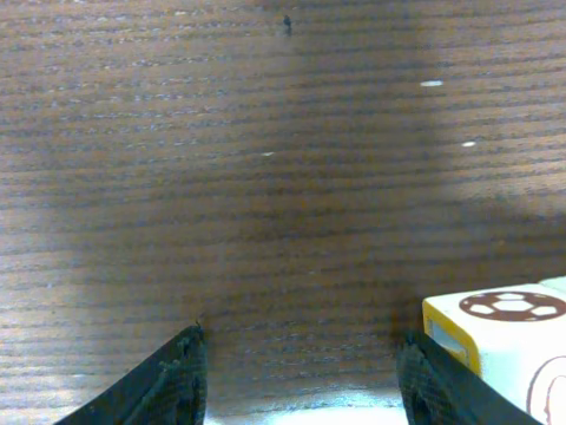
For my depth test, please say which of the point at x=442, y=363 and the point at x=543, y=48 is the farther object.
The point at x=543, y=48 is farther.
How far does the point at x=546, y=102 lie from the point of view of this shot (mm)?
93 mm from the camera.
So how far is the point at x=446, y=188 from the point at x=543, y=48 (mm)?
About 43 mm, straight-line.
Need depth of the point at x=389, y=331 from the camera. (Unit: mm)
That's 97 mm.
